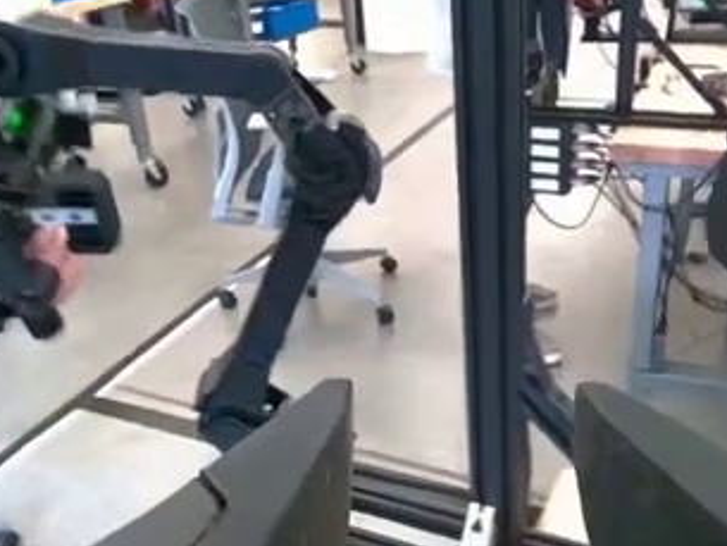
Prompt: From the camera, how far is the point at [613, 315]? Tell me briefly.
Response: The point at [613, 315] sits 2.50 m from the camera.

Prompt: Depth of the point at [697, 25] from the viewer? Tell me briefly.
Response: The point at [697, 25] is at a depth of 2.46 m.

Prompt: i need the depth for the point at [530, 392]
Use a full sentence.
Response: Measured from the camera, the point at [530, 392] is 0.54 m away.

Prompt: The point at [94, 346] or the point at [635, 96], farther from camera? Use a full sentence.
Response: Of the point at [94, 346] and the point at [635, 96], the camera is farther from the point at [94, 346].

